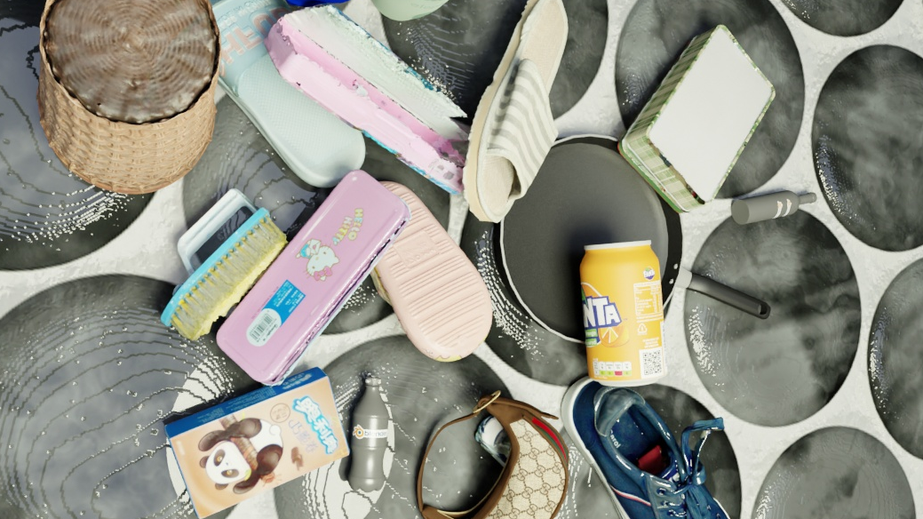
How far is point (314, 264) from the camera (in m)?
0.737
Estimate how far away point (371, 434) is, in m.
0.779
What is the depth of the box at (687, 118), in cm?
91.0
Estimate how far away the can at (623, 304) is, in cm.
83.3
